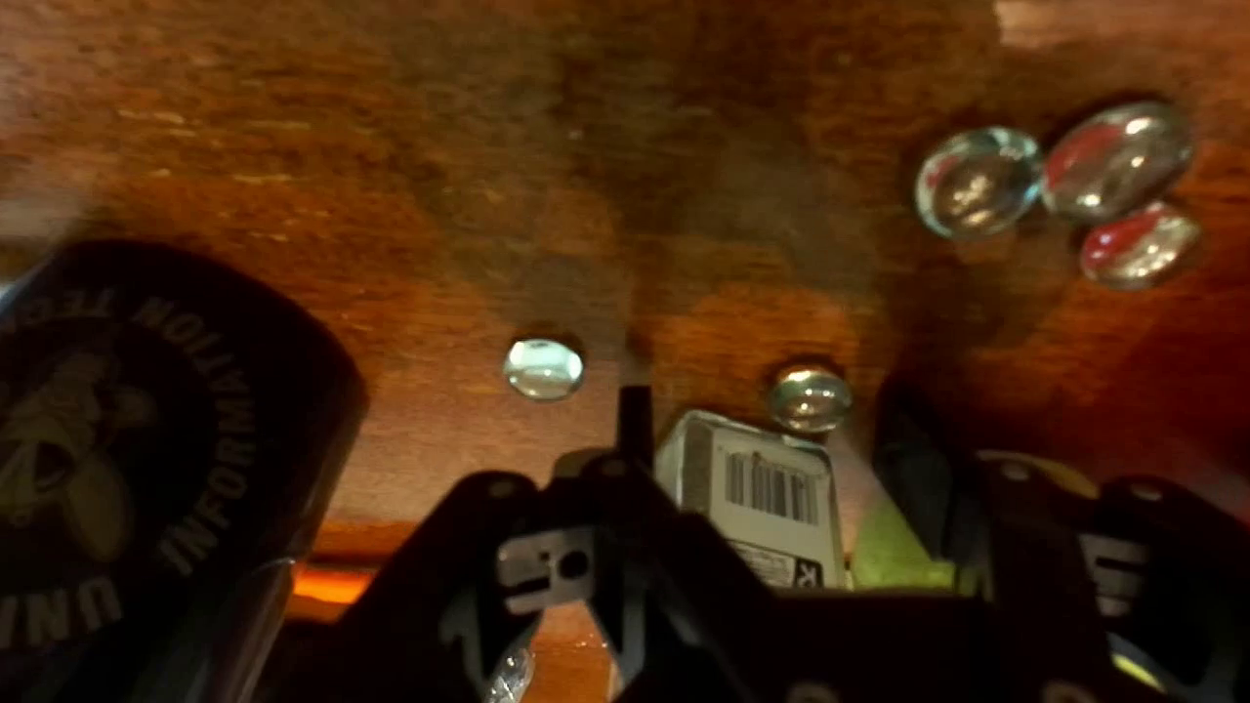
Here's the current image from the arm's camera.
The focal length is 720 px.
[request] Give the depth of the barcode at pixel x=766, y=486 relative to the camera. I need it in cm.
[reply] 16.1 centimetres
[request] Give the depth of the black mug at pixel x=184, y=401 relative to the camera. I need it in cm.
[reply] 13.4 centimetres
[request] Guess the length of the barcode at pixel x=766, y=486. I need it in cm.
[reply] 2.1 centimetres
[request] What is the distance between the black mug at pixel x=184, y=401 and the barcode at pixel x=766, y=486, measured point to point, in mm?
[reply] 119 millimetres
